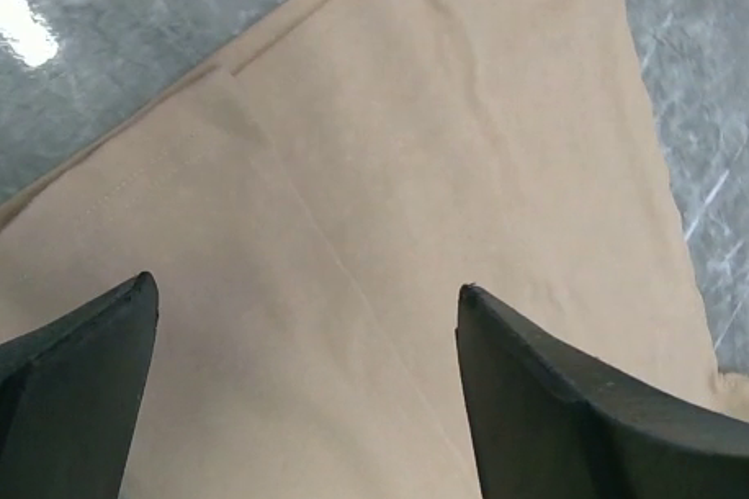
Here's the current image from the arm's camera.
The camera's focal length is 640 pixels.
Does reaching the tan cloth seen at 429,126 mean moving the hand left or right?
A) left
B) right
B
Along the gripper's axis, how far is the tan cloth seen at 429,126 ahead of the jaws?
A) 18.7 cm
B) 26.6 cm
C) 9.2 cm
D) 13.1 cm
D
